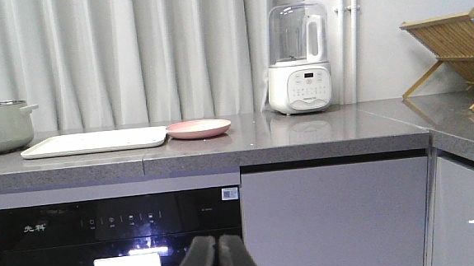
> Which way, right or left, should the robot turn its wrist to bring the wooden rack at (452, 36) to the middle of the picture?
right
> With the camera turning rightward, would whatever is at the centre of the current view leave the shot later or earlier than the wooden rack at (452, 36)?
earlier
